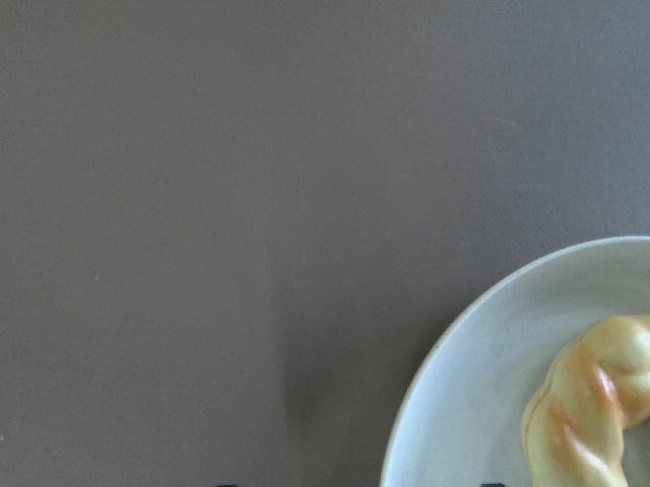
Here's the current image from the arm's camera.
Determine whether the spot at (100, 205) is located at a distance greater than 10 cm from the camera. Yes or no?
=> Yes.
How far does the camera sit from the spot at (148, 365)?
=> About 18.0 cm.
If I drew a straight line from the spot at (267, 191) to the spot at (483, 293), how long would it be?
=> About 9.9 cm.
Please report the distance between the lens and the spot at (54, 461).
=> About 17.4 cm.
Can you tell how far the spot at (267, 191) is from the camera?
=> About 19.2 cm.
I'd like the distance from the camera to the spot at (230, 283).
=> About 18.7 cm.
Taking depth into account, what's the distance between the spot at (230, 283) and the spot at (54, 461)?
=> About 9.1 cm.
